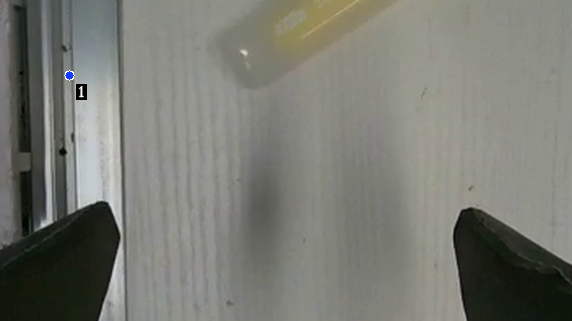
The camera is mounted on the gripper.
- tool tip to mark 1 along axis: 4.0 in
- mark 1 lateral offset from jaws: left: 3.6 in
